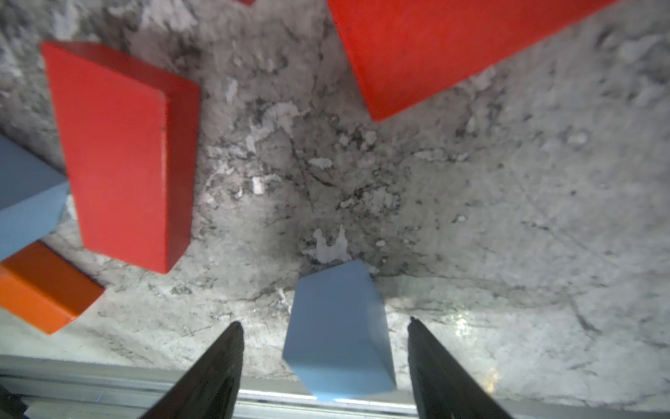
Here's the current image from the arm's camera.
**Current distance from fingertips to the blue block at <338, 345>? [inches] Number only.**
0.7

